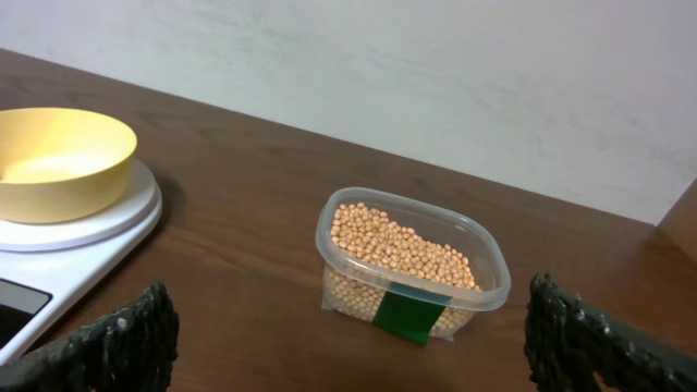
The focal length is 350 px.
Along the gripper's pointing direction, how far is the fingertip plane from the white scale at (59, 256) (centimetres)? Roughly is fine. 14 centimetres
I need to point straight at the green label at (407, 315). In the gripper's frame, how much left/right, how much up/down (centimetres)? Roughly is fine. right: 5 centimetres, down: 13 centimetres
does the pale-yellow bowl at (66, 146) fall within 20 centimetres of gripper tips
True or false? false
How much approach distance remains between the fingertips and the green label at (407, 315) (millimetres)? 142 millimetres
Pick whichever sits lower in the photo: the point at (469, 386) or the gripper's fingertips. the point at (469, 386)
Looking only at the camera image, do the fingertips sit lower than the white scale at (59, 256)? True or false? true
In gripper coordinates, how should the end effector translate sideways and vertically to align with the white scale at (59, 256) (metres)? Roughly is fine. left: 0.21 metres, down: 0.08 metres
